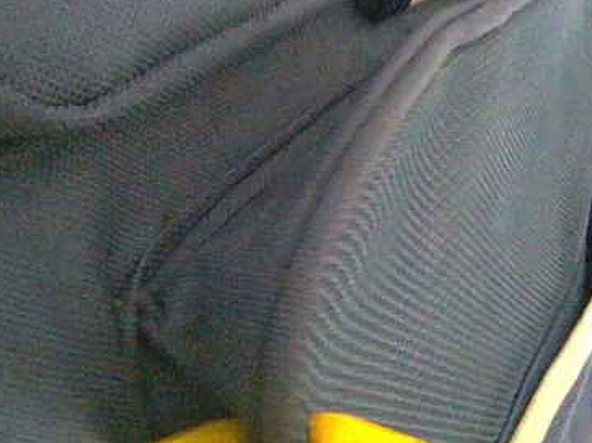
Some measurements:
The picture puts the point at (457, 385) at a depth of 5.6 inches.
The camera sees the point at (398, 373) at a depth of 4.7 inches.
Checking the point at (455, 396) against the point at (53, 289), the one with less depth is the point at (53, 289).
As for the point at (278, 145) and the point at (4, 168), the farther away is the point at (278, 145).
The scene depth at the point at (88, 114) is 3.6 inches.
